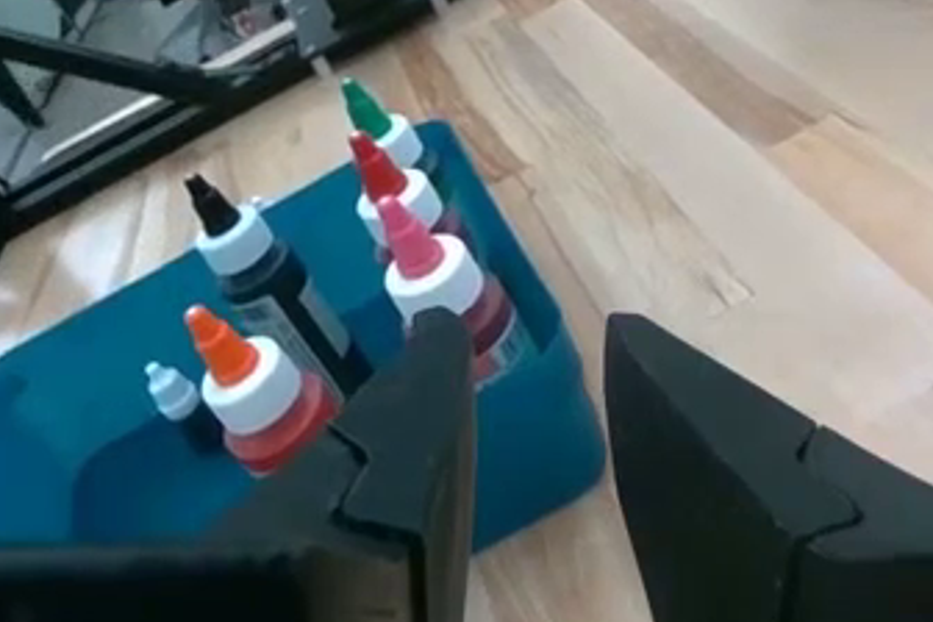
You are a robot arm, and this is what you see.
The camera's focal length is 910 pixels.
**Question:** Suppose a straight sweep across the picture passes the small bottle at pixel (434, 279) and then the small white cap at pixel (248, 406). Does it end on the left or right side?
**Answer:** left

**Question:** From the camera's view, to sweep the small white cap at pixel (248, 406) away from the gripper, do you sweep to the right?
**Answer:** no

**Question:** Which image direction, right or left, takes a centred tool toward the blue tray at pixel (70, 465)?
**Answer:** left

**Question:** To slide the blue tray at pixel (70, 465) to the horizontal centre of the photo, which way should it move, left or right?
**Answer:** right

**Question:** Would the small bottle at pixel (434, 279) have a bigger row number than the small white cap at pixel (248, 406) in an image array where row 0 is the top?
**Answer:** no

